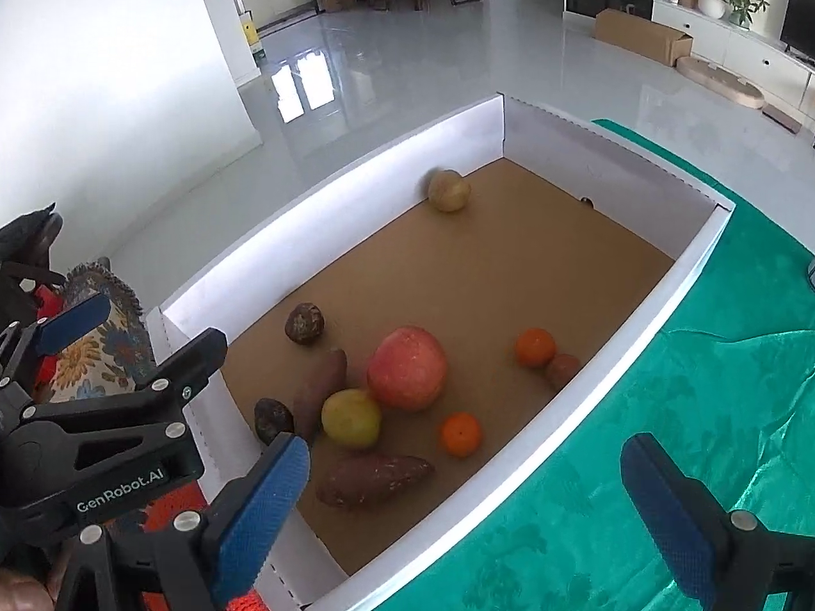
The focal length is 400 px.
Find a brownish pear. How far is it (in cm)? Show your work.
Pixel: (449, 191)
Edge pixels: (431, 206), (461, 176)
Apparent size = √((461 − 431)² + (206 − 176)²) = 42 px
Actual size ≈ 4.6 cm
Depth = focal length × actual size ÷ apparent size = 400 × 4.6 ÷ 42 = 43.8 cm
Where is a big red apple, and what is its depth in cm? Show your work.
Pixel: (406, 368)
Edge pixels: (382, 404), (435, 337)
Apparent size = √((435 − 382)² + (404 − 337)²) = 85 px
Actual size ≈ 6.2 cm
Depth = focal length × actual size ÷ apparent size = 400 × 6.2 ÷ 85 = 29.2 cm
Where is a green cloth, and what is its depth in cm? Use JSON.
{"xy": [744, 462], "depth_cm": 25.4}
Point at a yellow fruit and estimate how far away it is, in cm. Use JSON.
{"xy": [350, 417], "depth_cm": 27.0}
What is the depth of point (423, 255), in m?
0.395
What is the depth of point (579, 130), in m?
0.351
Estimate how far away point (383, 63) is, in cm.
211.0
